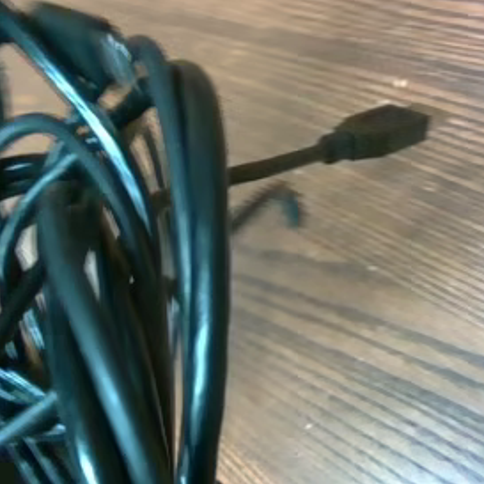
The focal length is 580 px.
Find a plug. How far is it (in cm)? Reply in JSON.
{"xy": [383, 130], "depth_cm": 24.5}
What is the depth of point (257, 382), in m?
0.302
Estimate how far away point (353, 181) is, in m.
0.259
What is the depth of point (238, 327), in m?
0.313
